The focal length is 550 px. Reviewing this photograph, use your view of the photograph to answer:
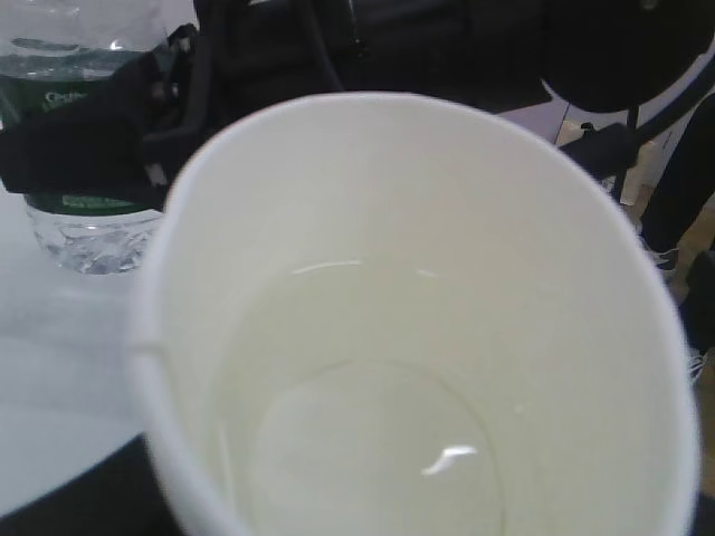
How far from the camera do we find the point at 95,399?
228mm

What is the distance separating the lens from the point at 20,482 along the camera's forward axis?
0.196m

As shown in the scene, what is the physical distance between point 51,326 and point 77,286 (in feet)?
0.095

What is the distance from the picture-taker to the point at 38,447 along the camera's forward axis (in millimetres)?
209

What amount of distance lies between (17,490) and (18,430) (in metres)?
0.027

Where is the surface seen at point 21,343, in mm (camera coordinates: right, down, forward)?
(-149, 42, 246)

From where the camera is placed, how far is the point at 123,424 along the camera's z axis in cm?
22.0

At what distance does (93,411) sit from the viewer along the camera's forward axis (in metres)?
0.224

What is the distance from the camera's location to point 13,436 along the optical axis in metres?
0.211

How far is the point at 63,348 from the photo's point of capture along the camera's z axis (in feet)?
0.812

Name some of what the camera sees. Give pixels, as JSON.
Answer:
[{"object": "cup", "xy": [423, 324]}, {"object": "bottle", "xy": [98, 237]}]

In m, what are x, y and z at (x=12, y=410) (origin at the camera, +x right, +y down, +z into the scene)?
(-0.136, 0.064, 0.219)

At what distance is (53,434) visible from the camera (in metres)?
0.213
